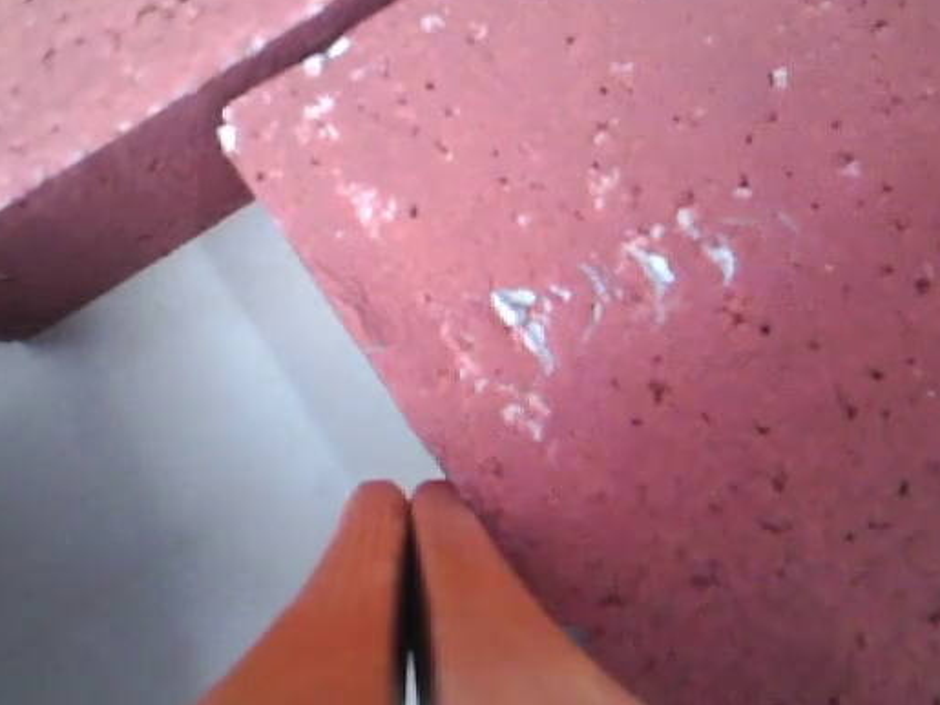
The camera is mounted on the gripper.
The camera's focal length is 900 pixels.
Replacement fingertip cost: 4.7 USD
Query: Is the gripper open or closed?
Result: Closed, or nearly so.
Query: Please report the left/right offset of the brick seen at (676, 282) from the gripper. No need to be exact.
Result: right by 3 cm
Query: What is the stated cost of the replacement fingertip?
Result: The stated cost of the replacement fingertip is 4.7 USD.
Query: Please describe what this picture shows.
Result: The picture shows a close-up of two reddish-pink, speckled blocks with pale chips and scuffs, above a pale grey surface, with two orange gripper fingers at the bottom edge.
